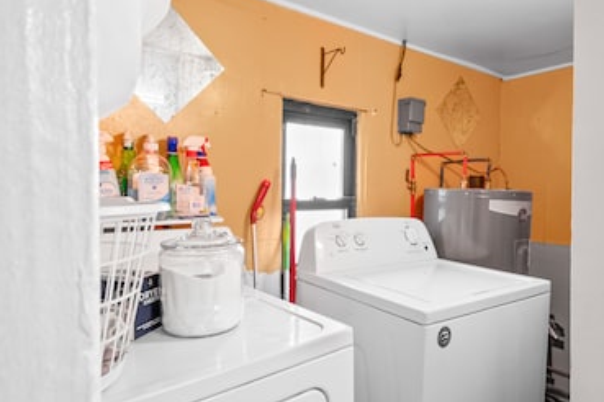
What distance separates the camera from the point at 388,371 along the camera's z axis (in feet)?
5.28

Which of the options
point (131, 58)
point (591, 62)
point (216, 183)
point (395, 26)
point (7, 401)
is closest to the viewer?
point (7, 401)

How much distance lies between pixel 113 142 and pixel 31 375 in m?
1.94

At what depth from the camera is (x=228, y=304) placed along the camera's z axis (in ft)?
3.77

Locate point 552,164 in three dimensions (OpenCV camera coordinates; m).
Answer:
(2.01, -0.29, 3.26)

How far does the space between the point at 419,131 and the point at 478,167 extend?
81cm

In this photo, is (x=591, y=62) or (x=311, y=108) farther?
(x=311, y=108)

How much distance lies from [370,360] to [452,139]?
2.22m

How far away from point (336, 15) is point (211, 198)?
1.41 m

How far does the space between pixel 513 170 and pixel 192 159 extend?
2.73 meters

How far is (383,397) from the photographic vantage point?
1630 millimetres

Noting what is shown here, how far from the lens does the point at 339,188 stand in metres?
2.89

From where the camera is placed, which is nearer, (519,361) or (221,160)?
(519,361)

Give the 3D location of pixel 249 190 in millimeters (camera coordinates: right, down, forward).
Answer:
(-278, -58, 2440)

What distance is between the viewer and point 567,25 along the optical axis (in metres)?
2.59

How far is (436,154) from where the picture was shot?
10.4ft

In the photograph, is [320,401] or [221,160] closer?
[320,401]

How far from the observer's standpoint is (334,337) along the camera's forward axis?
1.11 m

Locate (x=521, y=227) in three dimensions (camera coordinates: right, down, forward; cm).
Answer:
(151, 19, 281)

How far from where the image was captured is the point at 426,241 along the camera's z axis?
2.47m

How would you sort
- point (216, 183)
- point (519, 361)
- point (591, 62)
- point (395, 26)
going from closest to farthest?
1. point (591, 62)
2. point (519, 361)
3. point (216, 183)
4. point (395, 26)

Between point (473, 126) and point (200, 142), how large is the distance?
7.65 ft

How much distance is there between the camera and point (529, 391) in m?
1.78
